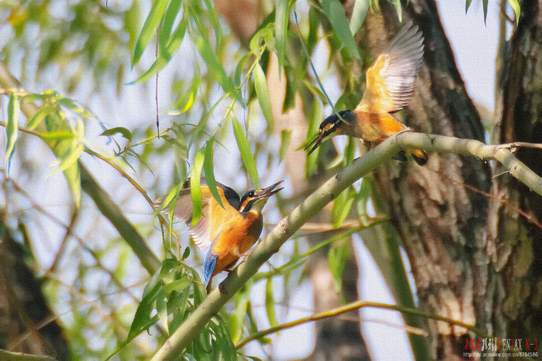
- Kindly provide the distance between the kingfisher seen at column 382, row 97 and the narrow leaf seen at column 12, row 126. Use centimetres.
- 36.2 cm.
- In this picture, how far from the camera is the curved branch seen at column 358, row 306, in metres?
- 0.906 m.
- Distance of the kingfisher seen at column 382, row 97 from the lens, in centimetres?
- 77.3 cm.
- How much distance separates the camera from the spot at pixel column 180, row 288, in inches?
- 32.1 in.
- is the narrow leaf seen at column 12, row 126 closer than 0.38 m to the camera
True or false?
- False.
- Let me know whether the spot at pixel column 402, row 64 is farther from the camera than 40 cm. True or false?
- True.
